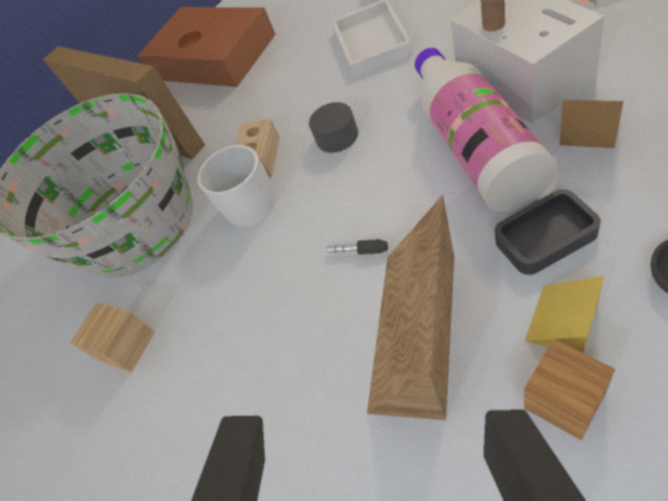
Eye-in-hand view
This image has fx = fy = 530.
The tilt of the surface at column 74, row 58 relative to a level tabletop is 0°.
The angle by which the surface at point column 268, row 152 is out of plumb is 2°.
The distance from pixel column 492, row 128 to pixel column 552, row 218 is 0.09m.
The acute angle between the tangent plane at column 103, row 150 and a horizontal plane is 76°.
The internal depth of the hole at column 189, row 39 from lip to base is 0.01m.
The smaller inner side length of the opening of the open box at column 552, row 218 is 0.04m.
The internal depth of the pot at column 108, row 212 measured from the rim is 0.10m.
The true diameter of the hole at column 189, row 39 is 0.04m.
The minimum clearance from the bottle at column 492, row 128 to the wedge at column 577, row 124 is 0.03m.
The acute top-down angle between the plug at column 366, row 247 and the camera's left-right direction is 8°.
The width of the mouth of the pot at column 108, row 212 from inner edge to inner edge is 0.18m.
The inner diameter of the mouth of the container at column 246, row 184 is 0.06m.
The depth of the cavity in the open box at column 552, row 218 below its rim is 0.01m.
